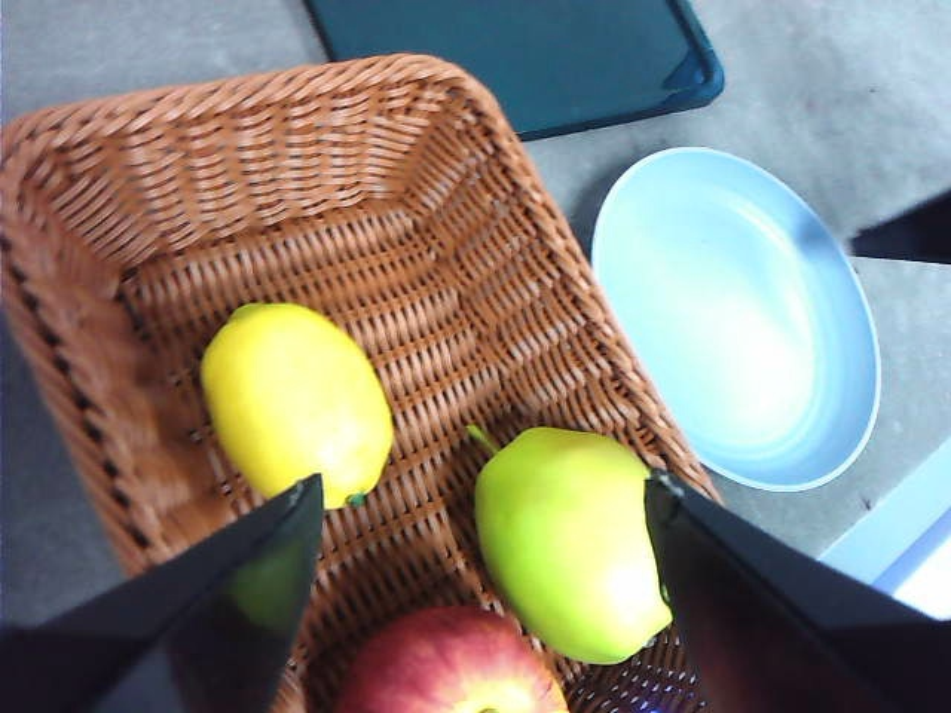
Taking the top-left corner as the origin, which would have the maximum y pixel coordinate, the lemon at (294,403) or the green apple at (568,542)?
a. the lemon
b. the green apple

b

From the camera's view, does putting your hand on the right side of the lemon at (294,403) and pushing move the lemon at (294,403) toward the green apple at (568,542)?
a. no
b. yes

a

